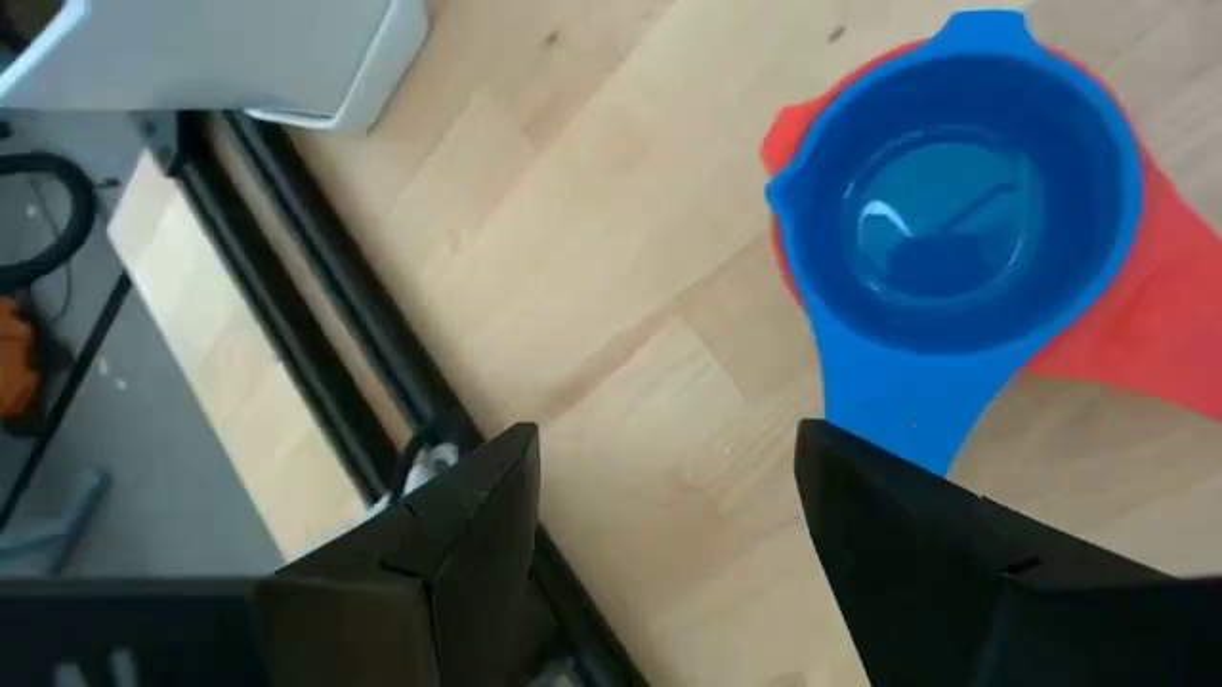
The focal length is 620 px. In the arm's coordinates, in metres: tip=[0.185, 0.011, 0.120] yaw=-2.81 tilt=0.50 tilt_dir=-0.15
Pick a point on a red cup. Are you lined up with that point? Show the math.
Red cup: at (1146, 315)
Spot straight below the gripper: (803, 359)
Gap right in the image: about 0.087 m
Gap up in the image: about 0.022 m
Image right, in the arm's axes = (cos(yaw), sin(yaw)) = (cos(-2.81), sin(-2.81)) = (-0.946, -0.326)
Image up, in the arm's axes = (-sin(yaw), cos(yaw)) = (0.326, -0.946)
Move = gap right * image right + gap up * image up = 0.087 * (-0.946, -0.326) + 0.022 * (0.326, -0.946) = (-0.075, -0.049) m
Target = tip + move = (0.185, 0.011) + (-0.075, -0.049) = (0.110, -0.038) m
Distance to move = sqrt((-0.075)^2 + (-0.049)^2) = 0.090 m
Lined up (within 0.02 m)? 0.090 >= 0.02, so no
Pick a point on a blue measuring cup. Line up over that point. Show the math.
Blue measuring cup: at (949, 191)
Spot straight below the gripper: (803, 359)
Gap right in the image: about 0.045 m
Gap up in the image: about 0.056 m
Image right, in the arm's axes = (cos(yaw), sin(yaw)) = (cos(-2.81), sin(-2.81)) = (-0.946, -0.326)
Image up, in the arm's axes = (-sin(yaw), cos(yaw)) = (0.326, -0.946)
Move = gap right * image right + gap up * image up = 0.045 * (-0.946, -0.326) + 0.056 * (0.326, -0.946) = (-0.024, -0.068) m
Target = tip + move = (0.185, 0.011) + (-0.024, -0.068) = (0.161, -0.057) m
Distance to move = sqrt((-0.024)^2 + (-0.068)^2) = 0.072 m
Lined up before the move (within 0.02 m)? 0.072 >= 0.02, so no
